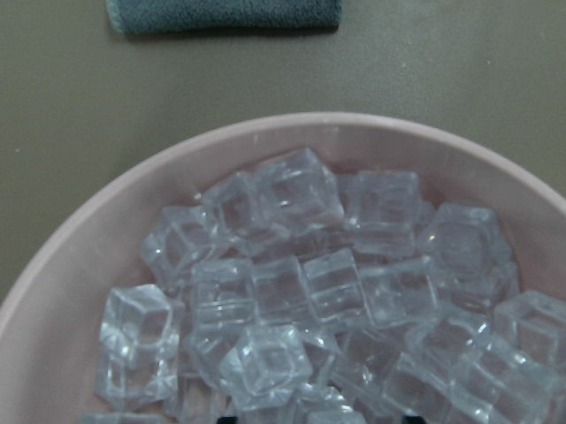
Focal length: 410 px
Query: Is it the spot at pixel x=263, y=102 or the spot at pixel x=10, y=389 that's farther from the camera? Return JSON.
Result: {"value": "spot at pixel x=263, y=102"}
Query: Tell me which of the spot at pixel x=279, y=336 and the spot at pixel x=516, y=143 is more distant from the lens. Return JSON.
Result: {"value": "spot at pixel x=516, y=143"}
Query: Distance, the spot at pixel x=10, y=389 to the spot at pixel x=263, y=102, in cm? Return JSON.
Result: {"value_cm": 16.5}
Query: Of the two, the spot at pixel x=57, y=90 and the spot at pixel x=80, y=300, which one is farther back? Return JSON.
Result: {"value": "spot at pixel x=57, y=90"}
